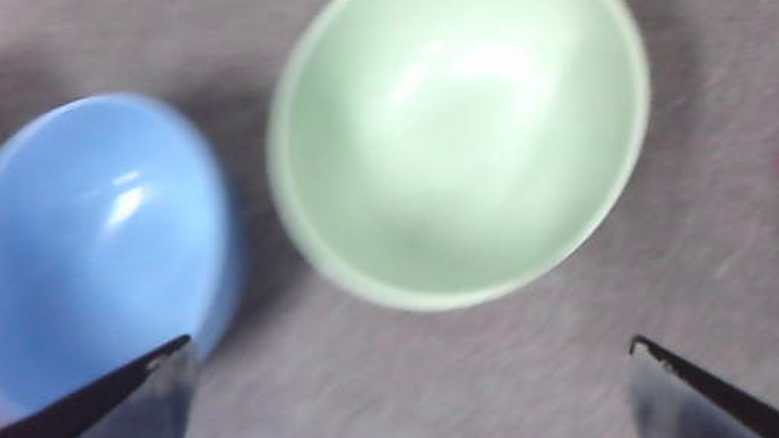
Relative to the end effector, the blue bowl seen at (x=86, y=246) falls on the left.
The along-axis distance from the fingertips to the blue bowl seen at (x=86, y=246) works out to 7.7 inches.
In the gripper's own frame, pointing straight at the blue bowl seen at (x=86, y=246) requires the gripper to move down.
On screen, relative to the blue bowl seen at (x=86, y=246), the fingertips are lower.
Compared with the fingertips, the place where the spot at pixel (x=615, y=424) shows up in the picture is lower.
